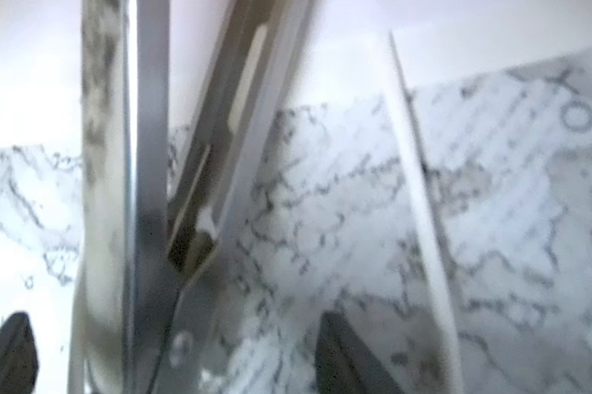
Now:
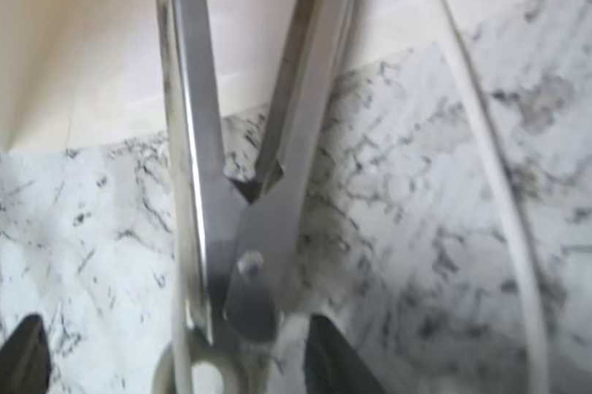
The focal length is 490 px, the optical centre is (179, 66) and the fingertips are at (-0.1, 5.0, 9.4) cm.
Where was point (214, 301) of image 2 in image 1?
[136, 379]
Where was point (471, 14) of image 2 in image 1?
[420, 75]
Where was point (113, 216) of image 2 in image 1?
out of view
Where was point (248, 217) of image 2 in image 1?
[182, 295]
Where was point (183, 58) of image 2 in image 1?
[133, 121]
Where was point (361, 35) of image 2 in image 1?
[303, 66]
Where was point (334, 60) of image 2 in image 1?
[278, 92]
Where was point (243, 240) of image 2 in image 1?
[176, 319]
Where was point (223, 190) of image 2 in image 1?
[159, 269]
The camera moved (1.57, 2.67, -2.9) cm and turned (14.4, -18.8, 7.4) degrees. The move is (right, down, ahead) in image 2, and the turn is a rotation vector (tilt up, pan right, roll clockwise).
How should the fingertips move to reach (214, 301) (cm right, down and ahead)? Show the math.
Same point in image 1: (136, 379)
Lens distortion: small
With the camera's turn undone = (136, 379) rotated by (-14.4, 18.8, -7.4) degrees = (373, 605)
Parallax in y = 605 - 301 = 304 px
Pixels from centre = 605 - 66 = 539 px
Depth = (focal length · move down - pixels from centre · move ahead) / parallax = (490 · 2.67 - 539 · (-2.9)) / 304 = (1308.3 - (-1563.1)) / 304 = 2871.4 / 304 = 9.4 cm
Right of the camera ≈ 0.7 cm
Down from the camera ≈ 4.3 cm
Offset = (right, down, depth) - fingertips = (0.7, 4.3, 9.4) - (-0.1, 5.0, 9.4) = (0.8, -0.7, 0.0) cm
Between the fingers? yes
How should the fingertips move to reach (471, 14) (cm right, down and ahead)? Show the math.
Same point in image 1: (420, 75)
Lens distortion: small
With the camera's turn undone = (420, 75) rotated by (-14.4, 18.8, -7.4) degrees = (691, 168)
Parallax in x = 691 - 471 = 220 px
Pixels from centre = 691 - 179 = 512 px
Depth = (focal length · move right - pixels from centre · move ahead) / parallax = (490 · 1.57 - 512 · (-2.9)) / 220 = (769.3 - (-1484.8)) / 220 = 2254.1 / 220 = 10.2 cm
Right of the camera = (x - centre x) · depth / focal length = (471 - 179) · 10.2 / 490 = 6.1 cm
Down from the camera = (y - centre y) · depth / focal length = (14 - 66) · 10.2 / 490 = -1.1 cm
Offset = (right, down, depth) - fingertips = (6.1, -1.1, 10.2) - (-0.1, 5.0, 9.4) = (6.2, -6.1, 0.8) cm
Between the fingers? no
